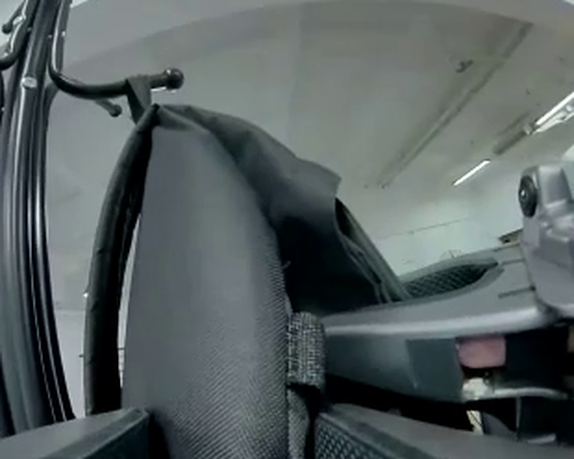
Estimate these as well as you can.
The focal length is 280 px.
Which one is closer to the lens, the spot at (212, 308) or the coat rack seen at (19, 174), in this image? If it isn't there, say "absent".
The spot at (212, 308)
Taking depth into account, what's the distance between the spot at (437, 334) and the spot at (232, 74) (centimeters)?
314.7 cm
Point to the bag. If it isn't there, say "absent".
(221, 400)
